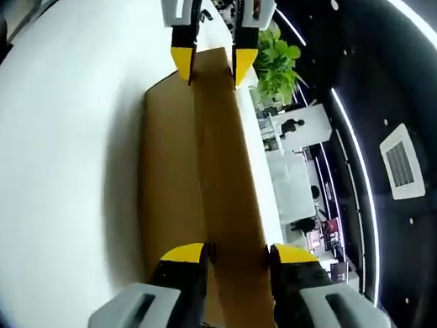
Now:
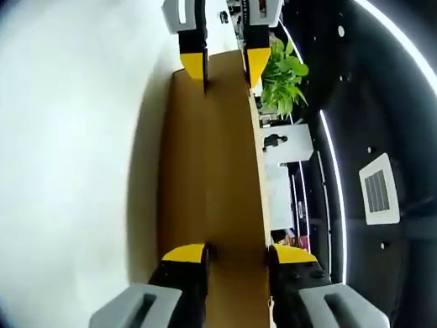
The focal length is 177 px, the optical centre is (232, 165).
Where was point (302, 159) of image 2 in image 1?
[323, 140]
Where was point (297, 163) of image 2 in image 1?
[318, 145]
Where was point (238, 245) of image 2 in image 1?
moved
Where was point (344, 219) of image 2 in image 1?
[372, 197]
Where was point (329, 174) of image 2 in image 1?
[350, 152]
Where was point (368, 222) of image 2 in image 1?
[395, 197]
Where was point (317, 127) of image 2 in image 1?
[331, 106]
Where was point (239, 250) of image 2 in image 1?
moved
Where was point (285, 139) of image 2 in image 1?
[302, 122]
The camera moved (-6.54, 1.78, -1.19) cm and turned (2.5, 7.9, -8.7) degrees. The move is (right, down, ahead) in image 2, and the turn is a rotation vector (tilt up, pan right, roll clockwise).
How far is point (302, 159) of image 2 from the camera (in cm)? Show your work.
In image 1: (323, 140)
Lens distortion: too large to triangulate
Depth by eye ≈ 492.2 cm
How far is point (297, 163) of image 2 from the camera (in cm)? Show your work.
In image 1: (318, 145)
Lens distortion: too large to triangulate
Depth by eye ≈ 514.2 cm
